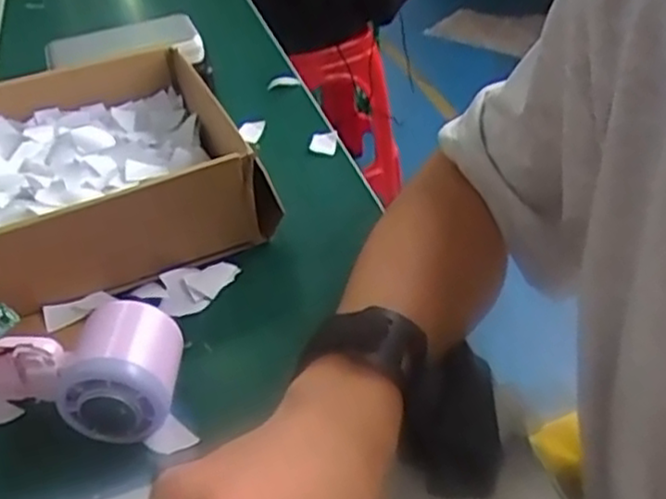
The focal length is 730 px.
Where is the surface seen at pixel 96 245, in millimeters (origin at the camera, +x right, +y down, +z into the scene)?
(-145, -2, 440)

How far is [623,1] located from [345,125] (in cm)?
143.9

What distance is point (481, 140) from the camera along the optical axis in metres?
0.406

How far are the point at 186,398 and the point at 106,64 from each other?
303 millimetres

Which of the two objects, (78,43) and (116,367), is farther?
(78,43)

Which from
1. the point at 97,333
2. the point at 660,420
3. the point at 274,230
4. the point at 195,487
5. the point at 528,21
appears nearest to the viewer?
the point at 195,487

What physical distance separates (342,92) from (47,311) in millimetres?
1307

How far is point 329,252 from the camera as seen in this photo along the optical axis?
492 millimetres

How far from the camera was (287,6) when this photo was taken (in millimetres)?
1303

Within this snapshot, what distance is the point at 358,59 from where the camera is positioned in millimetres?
1532

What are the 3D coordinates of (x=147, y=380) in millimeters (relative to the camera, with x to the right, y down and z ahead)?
(-92, 65, 359)

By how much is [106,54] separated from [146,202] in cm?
31.1

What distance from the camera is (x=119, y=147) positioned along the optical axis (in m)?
0.545

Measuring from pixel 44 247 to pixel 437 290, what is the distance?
231 millimetres

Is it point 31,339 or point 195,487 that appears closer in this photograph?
point 195,487

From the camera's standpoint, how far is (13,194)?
0.486m

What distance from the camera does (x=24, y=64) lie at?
1.146m

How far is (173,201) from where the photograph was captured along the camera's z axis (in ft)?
1.468

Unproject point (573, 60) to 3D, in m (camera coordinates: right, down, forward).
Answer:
(0.107, -0.085, 0.331)

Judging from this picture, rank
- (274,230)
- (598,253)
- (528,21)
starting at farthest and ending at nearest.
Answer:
(528,21) → (274,230) → (598,253)

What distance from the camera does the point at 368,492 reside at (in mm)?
273

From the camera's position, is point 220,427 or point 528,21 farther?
point 528,21

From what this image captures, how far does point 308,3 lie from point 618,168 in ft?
3.692
